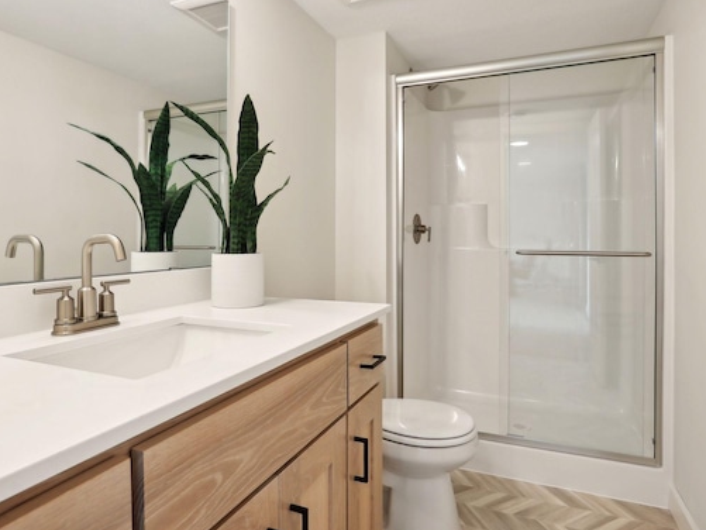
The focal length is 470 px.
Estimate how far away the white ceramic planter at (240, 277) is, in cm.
136.6
